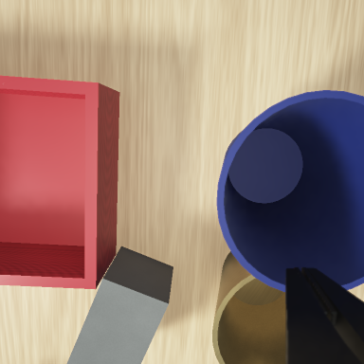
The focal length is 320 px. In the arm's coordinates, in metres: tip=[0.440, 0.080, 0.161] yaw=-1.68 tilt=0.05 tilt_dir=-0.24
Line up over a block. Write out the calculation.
Block: at (124, 311)
Where the gripper would land: (240, 190)
Offset right in the image: about -0.079 m
Offset up in the image: about -0.066 m
Image right, in the arm's axes = (cos(yaw), sin(yaw)) = (cos(-1.68), sin(-1.68)) = (-0.109, -0.994)
Image up, in the arm's axes = (-sin(yaw), cos(yaw)) = (0.994, -0.109)
Move = offset right * image right + offset up * image up = -0.079 * (-0.109, -0.994) + (-0.066) * (0.994, -0.109) = (-0.057, 0.086) m
Goal = tip + move = (0.440, 0.080) + (-0.057, 0.086) = (0.383, 0.166) m
Distance to move = sqrt((-0.057)^2 + 0.086^2) = 0.103 m
Lined up before the move (within 0.02 m)? 0.103 >= 0.02, so no
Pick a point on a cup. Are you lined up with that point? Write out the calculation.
Cup: at (321, 189)
Where the gripper would land: (240, 190)
Offset right in the image: about 0.048 m
Offset up in the image: about 0.007 m
Image right, in the arm's axes = (cos(yaw), sin(yaw)) = (cos(-1.68), sin(-1.68)) = (-0.109, -0.994)
Image up, in the arm's axes = (-sin(yaw), cos(yaw)) = (0.994, -0.109)
Move = offset right * image right + offset up * image up = 0.048 * (-0.109, -0.994) + 0.007 * (0.994, -0.109) = (0.002, -0.048) m
Goal = tip + move = (0.440, 0.080) + (0.002, -0.048) = (0.442, 0.032) m
Distance to move = sqrt(0.002^2 + (-0.048)^2) = 0.048 m
Lined up (within 0.02 m)? 0.048 >= 0.02, so no
